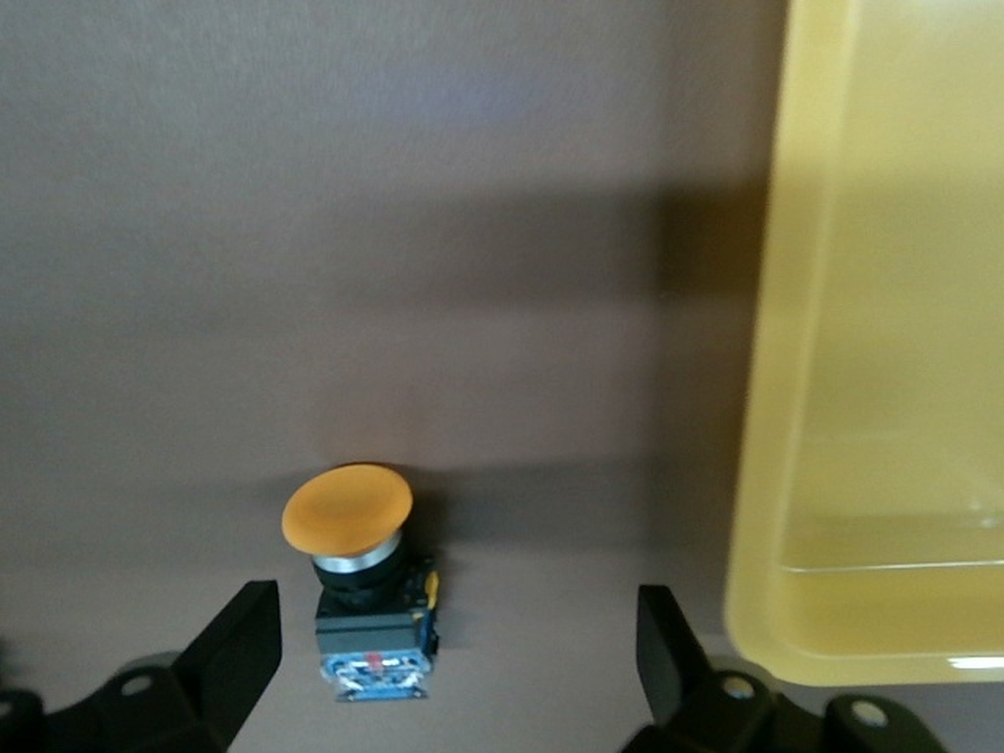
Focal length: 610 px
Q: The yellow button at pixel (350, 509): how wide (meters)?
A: 0.037 meters
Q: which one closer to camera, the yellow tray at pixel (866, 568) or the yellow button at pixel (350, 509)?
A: the yellow button
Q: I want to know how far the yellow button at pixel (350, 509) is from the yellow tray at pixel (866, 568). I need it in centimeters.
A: 17.5 centimeters
